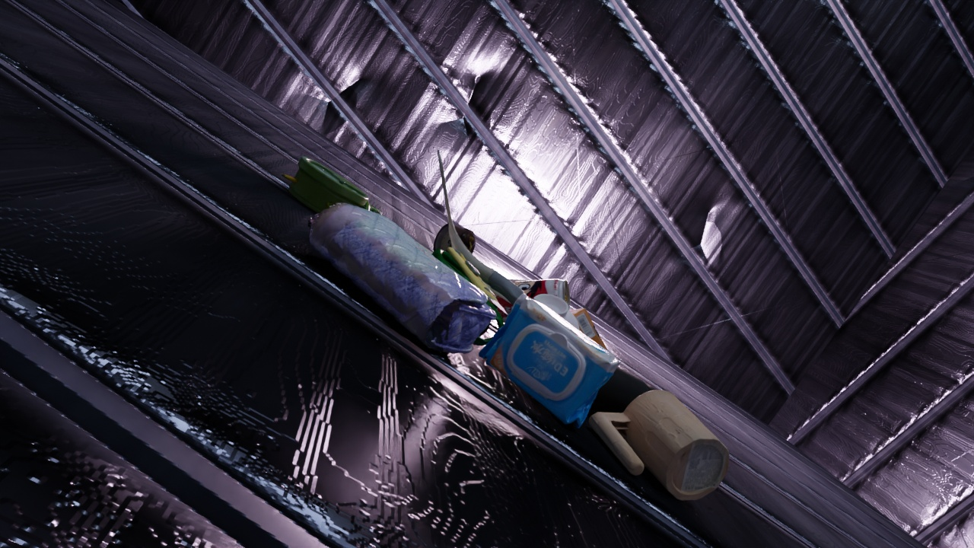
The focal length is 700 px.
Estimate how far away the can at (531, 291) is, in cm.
104.3
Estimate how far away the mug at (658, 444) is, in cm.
78.1
